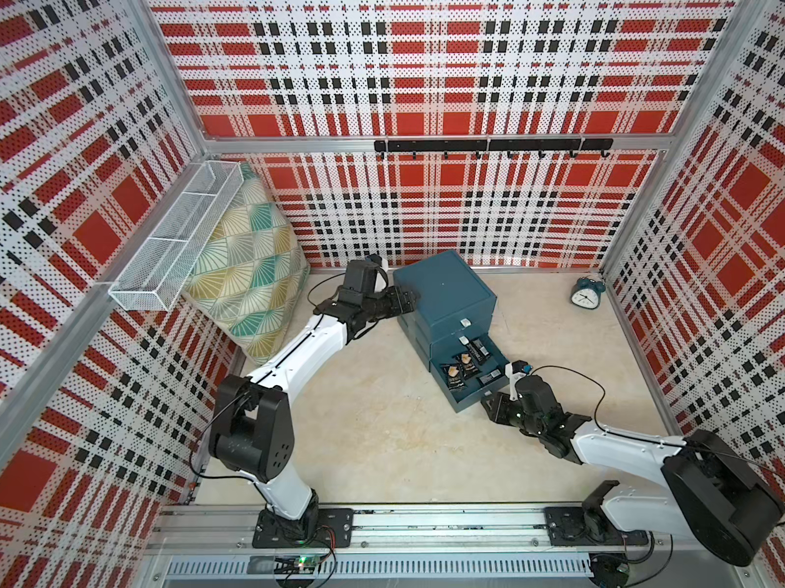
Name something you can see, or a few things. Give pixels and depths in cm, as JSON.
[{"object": "white wire basket", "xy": [159, 271], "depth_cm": 70.8}, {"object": "teal alarm clock", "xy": [587, 292], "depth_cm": 109.3}, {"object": "black hook rail", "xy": [541, 145], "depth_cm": 90.3}]
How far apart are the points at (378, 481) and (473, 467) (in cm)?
22.3
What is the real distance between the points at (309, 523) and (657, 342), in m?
0.995
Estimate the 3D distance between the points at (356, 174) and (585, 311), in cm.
80.5
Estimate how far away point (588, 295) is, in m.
1.098
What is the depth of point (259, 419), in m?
0.455
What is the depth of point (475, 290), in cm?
89.7
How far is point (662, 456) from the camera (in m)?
0.481
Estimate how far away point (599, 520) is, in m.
0.652
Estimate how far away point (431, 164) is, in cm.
98.8
